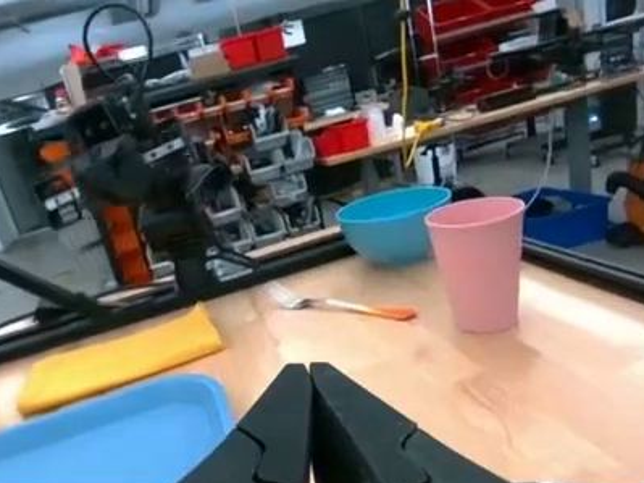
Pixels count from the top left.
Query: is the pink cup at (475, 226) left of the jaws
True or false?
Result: False.
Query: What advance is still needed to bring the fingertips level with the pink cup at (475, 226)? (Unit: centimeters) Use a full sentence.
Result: In the gripper's forward direction, the gap from the tips to the pink cup at (475, 226) measures 32.1 cm.
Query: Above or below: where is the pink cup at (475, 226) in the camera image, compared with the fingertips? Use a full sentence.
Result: The pink cup at (475, 226) appears above the fingertips in the camera image.
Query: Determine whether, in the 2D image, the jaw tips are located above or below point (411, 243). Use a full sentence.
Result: The jaw tips appear below point (411, 243) in the 2D image.
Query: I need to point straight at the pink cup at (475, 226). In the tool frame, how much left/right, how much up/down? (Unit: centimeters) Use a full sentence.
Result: Aligning the claw with the pink cup at (475, 226) in the end effector's frame takes 17.0 cm to the right and 4.2 cm down.
